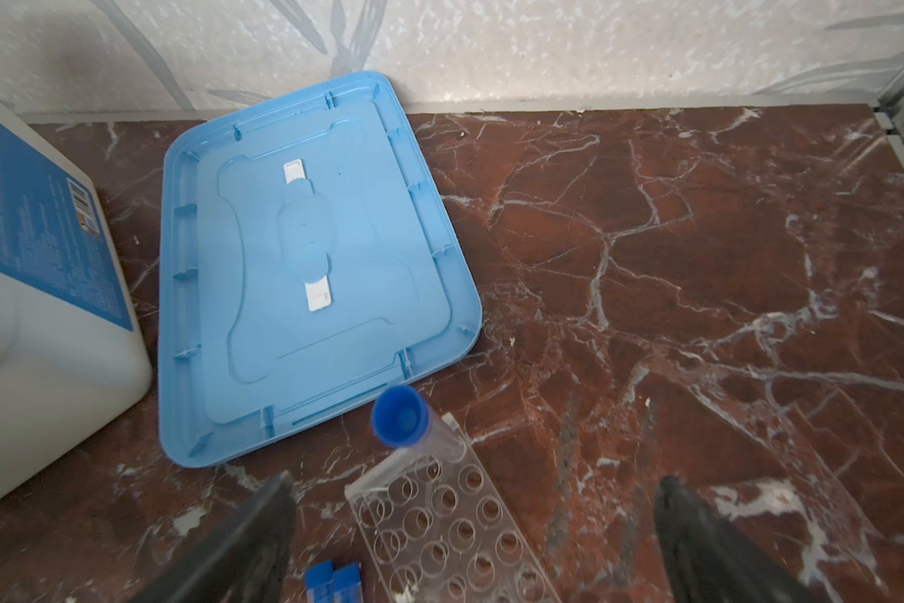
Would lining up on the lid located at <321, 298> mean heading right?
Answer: no
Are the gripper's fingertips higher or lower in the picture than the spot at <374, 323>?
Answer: lower
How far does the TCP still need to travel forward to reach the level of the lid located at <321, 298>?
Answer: approximately 203 millimeters
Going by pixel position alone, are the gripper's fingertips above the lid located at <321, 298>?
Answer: no
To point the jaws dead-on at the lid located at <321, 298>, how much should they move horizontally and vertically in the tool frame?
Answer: left by 120 millimeters, down by 56 millimeters
